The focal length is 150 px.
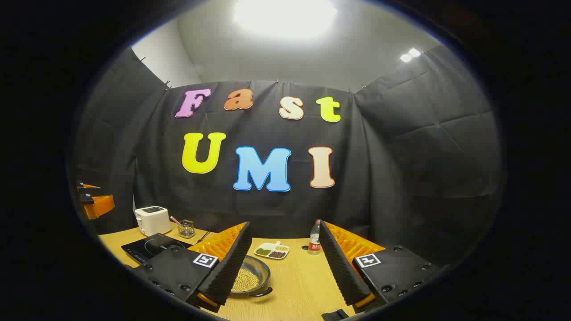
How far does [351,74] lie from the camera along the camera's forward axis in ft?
5.52

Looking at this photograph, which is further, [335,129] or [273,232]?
[335,129]

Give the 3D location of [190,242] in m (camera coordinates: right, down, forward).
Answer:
(-0.507, 0.471, 0.516)

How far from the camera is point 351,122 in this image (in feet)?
3.34

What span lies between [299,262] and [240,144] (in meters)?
0.87

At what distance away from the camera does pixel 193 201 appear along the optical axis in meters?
0.80

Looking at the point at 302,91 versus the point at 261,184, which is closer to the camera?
the point at 261,184

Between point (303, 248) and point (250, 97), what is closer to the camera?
point (303, 248)

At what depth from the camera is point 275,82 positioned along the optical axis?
1094mm

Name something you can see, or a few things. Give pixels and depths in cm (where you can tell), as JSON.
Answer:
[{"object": "wooden table", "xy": [303, 281]}, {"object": "cooktop", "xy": [149, 247]}, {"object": "shallow metal pot", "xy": [255, 273]}, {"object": "divided dish", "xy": [272, 250], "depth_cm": 60.0}, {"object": "dark handle", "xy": [262, 294]}, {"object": "bottle", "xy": [314, 243], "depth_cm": 57.8}]

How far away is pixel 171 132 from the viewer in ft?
2.79

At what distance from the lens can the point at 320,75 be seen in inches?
71.46

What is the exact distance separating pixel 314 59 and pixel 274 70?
67.4 cm

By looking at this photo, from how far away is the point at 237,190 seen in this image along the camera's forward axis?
854 mm

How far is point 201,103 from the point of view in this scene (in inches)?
37.63

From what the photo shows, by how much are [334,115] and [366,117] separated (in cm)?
26.6

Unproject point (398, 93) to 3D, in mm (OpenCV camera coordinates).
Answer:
(710, -511, 599)

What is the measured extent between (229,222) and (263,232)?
0.23 m
